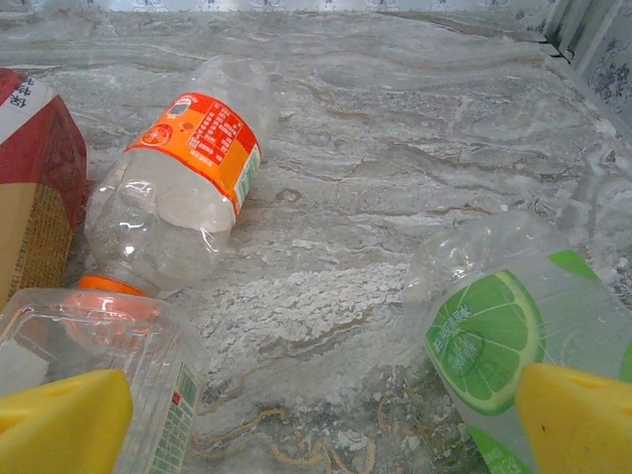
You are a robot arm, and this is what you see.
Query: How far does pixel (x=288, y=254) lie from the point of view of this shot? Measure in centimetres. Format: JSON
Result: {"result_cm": 20.1}
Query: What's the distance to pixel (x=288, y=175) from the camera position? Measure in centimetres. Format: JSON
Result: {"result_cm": 23.8}
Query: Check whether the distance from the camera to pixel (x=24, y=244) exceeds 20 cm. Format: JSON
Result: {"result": false}
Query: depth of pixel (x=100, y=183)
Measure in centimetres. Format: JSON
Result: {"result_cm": 16.5}
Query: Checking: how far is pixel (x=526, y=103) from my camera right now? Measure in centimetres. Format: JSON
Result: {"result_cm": 29.4}
